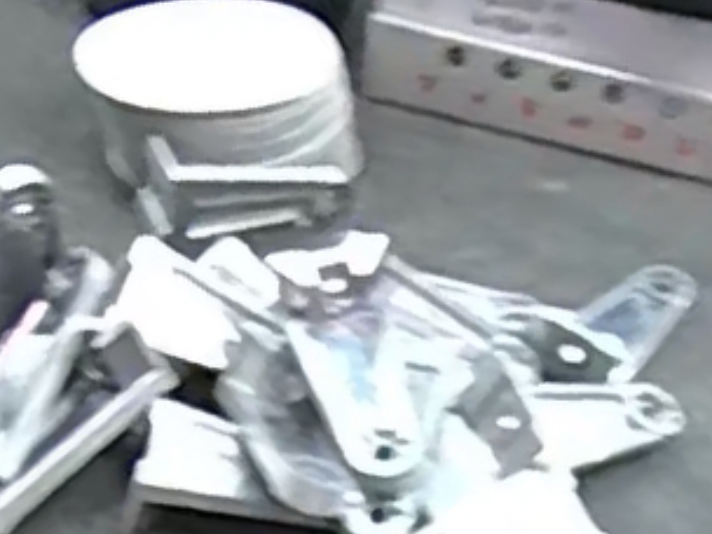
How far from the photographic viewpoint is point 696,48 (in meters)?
0.702

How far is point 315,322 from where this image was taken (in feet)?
1.790

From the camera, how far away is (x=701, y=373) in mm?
606

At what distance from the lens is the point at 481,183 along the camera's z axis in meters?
0.708

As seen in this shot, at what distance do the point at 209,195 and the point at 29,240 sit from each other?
0.372 ft

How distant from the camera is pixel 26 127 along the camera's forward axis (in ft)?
2.327

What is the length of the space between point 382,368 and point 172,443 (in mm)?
83

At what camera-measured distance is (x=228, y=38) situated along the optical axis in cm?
67.5

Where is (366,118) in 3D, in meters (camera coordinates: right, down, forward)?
(0.005, -0.080, 0.763)

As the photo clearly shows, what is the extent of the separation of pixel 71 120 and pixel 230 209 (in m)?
0.125

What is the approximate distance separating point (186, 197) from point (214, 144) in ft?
0.103

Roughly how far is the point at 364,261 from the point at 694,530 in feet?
0.515

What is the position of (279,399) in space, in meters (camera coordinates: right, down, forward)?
(-0.029, 0.051, 0.545)

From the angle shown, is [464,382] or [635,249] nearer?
[464,382]

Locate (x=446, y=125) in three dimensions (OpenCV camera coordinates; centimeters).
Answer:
(4.6, -7.4, 74.1)

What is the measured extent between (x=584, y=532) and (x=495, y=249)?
20.3cm

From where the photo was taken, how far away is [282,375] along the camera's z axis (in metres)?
0.547

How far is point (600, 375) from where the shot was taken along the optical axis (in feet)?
1.929

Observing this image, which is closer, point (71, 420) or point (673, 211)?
point (71, 420)

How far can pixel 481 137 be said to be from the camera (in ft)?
2.401
